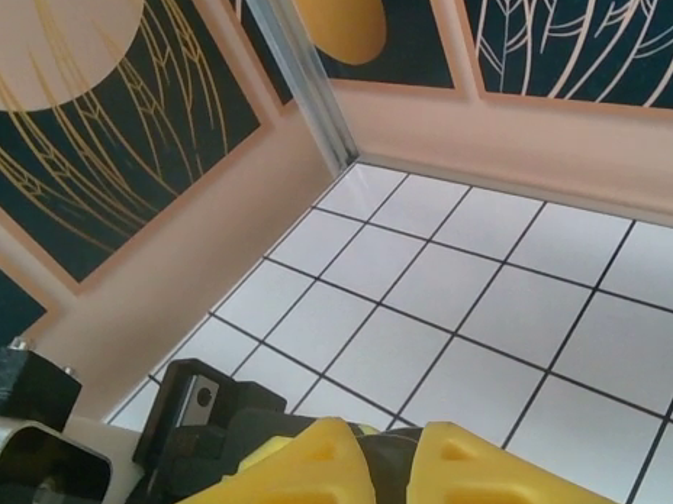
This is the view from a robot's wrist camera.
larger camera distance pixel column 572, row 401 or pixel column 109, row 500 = Pixel column 572, row 401
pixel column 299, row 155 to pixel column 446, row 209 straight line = 263mm
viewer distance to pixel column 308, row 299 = 676mm
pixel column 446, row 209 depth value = 693mm
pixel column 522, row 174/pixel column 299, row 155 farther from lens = Pixel column 299, row 155
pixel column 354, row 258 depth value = 694mm
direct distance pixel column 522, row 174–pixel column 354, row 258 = 227mm
